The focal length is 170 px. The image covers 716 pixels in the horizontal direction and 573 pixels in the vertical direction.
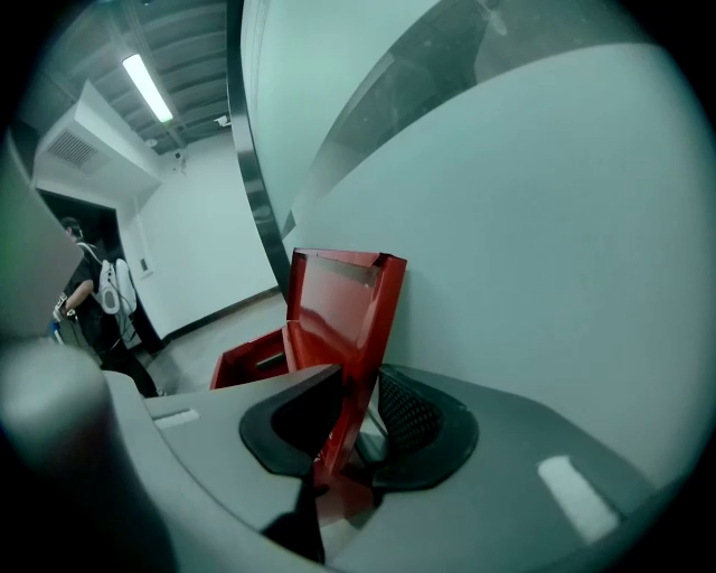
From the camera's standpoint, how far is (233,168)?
7.545ft

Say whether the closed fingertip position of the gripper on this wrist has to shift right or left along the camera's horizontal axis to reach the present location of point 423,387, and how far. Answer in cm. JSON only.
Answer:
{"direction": "right", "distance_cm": 3.7}

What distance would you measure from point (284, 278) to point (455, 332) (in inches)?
41.76

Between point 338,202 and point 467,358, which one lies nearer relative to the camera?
point 467,358

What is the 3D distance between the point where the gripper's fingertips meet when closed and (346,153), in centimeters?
15.1

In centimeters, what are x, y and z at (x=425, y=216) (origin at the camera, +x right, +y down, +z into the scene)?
(3.3, -3.3, 7.6)

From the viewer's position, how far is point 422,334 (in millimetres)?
114

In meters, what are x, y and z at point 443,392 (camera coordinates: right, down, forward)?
(0.037, 0.047, 0.062)

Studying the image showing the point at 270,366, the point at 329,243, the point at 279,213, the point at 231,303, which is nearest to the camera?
the point at 329,243

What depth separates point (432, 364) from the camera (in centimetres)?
11.4

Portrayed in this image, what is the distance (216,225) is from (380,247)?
3484 mm

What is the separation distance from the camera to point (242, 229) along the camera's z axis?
8.472 ft

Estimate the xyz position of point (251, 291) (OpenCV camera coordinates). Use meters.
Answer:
(-1.960, 0.129, 2.786)

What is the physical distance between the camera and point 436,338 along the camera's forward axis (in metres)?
0.102

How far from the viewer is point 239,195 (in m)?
2.460

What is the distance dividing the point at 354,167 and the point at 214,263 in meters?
3.403

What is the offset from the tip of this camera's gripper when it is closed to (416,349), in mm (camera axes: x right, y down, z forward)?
(54, -1, 20)

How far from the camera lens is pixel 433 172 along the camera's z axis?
0.061m

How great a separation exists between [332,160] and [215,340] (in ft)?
8.401

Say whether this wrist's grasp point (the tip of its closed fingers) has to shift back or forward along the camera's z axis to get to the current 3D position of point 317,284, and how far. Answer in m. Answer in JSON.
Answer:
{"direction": "forward", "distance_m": 0.136}

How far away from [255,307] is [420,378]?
3.174m

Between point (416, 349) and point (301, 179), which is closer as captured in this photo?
point (416, 349)

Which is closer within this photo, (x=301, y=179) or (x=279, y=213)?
(x=301, y=179)

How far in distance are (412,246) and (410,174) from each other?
39 mm

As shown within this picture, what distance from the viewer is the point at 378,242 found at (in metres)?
0.120

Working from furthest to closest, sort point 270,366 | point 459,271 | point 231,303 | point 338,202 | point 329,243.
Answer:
point 231,303 > point 270,366 > point 329,243 > point 338,202 > point 459,271

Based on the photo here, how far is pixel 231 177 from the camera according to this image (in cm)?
231.9
